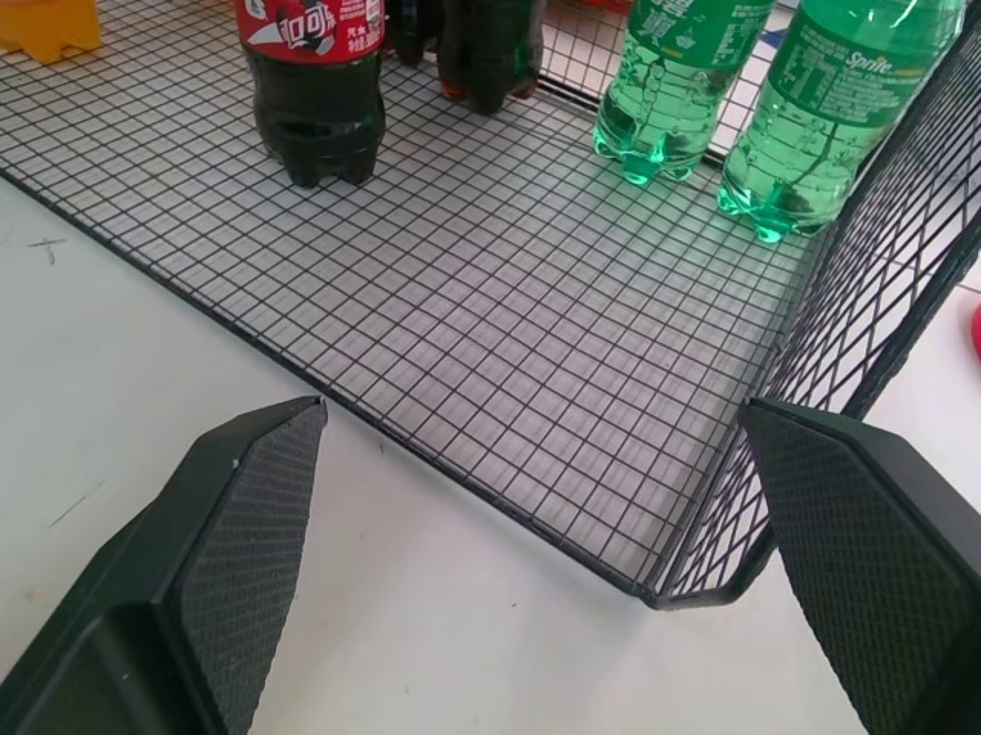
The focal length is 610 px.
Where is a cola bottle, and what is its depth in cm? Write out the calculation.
Pixel: (321, 75)
Endpoints: (254, 94), (378, 92)
Size in pixels = sqrt((378 - 254)^2 + (94 - 92)^2) = 124 px
Real size: about 5.5 cm
Distance from the camera = focal length * real size / size in pixels = 610 * 5.5 / 124 = 27.1 cm
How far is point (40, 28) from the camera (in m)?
0.329
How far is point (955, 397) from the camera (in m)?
0.266
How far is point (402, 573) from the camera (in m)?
0.193
